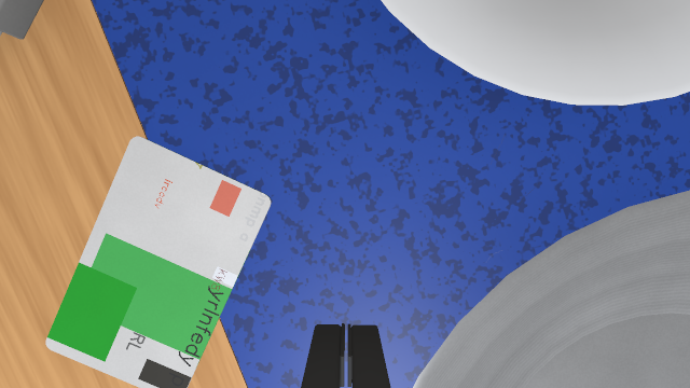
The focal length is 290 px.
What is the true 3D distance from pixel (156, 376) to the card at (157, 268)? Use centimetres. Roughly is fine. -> Approx. 4 cm
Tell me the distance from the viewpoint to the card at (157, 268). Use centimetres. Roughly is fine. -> Approx. 10 cm
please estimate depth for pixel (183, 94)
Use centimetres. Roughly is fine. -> Approx. 10 cm
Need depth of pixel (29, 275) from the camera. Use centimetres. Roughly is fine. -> Approx. 10 cm
